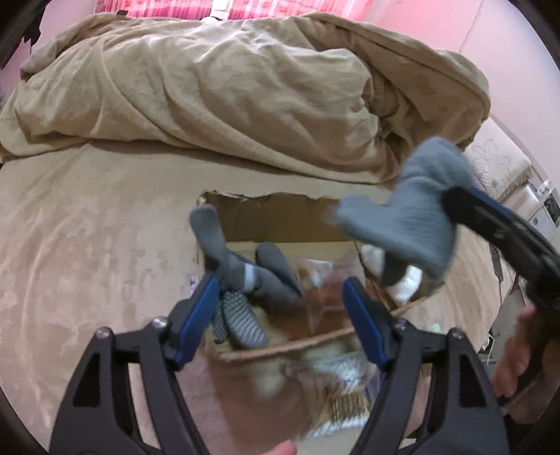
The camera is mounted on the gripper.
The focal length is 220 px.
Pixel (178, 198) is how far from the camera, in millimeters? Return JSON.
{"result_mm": 239}
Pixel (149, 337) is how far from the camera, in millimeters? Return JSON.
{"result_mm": 63}
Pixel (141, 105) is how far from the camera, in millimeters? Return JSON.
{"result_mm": 220}
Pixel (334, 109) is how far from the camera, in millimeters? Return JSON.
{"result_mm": 273}
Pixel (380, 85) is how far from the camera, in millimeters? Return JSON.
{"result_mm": 317}
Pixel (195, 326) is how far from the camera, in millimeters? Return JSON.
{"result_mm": 80}
